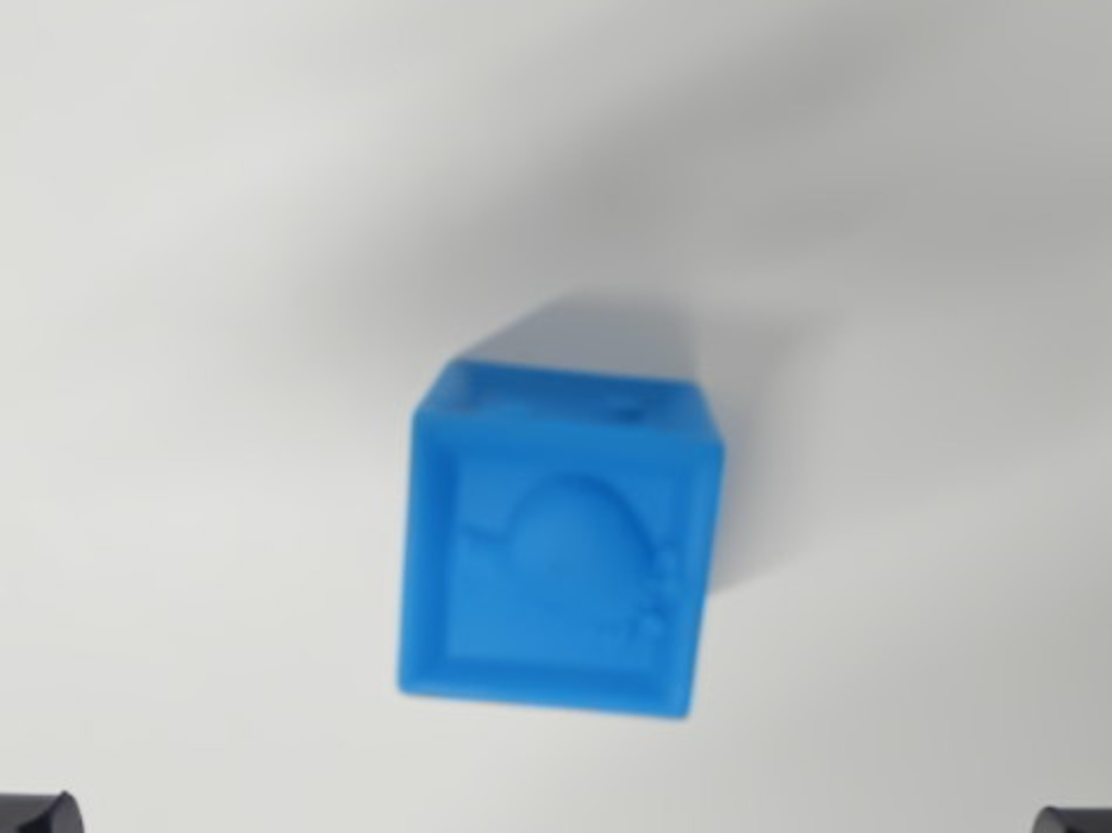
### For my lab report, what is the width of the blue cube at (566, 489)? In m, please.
Just about 0.052 m.

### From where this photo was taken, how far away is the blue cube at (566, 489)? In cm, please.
Depth: 20.5 cm.

